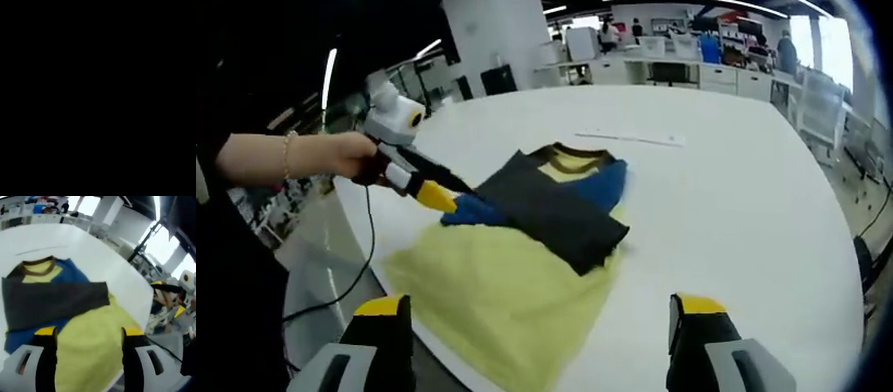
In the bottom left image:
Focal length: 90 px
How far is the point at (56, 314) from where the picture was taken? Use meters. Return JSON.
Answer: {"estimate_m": 0.181}
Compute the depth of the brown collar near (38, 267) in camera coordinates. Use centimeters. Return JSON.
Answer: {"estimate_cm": 23.3}
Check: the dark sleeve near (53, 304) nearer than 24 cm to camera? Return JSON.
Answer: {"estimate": true}
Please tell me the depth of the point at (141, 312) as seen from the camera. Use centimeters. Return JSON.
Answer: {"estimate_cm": 36.5}
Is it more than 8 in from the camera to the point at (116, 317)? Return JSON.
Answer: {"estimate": true}
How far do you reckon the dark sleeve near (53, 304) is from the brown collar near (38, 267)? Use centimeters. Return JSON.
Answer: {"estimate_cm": 15.1}
